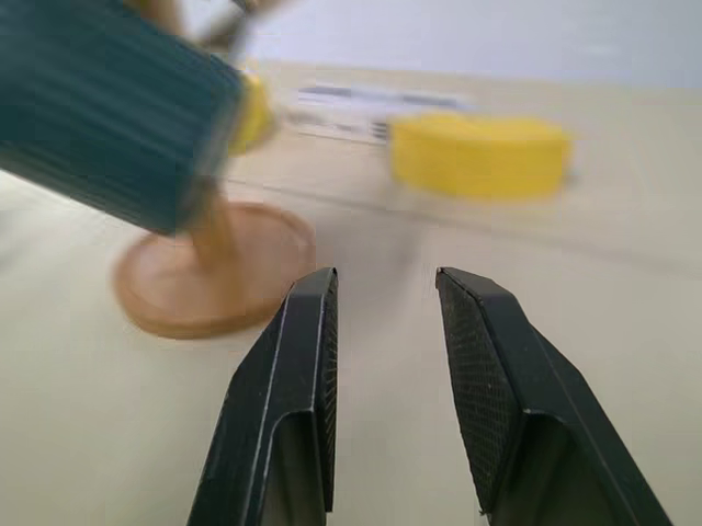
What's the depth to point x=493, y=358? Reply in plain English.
The depth of point x=493, y=358 is 65 millimeters.
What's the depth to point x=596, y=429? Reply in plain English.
The depth of point x=596, y=429 is 57 millimeters.
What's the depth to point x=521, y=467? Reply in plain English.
The depth of point x=521, y=467 is 61 millimeters.
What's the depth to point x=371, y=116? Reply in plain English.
The depth of point x=371, y=116 is 399 millimeters.
